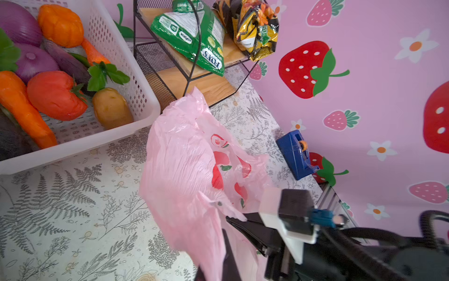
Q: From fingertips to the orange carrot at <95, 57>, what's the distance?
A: Approximately 15.6 in
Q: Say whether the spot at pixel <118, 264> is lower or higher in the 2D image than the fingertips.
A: Lower
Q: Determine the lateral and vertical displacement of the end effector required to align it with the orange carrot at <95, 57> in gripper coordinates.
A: Left 9.4 in and up 3.9 in
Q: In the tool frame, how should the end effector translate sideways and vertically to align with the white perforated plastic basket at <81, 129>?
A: Left 10.4 in and down 0.8 in
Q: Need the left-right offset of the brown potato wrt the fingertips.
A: Left 7.8 in
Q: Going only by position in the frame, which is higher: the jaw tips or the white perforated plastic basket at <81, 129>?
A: The white perforated plastic basket at <81, 129>
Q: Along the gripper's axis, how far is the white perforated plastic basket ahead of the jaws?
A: Approximately 9.2 in
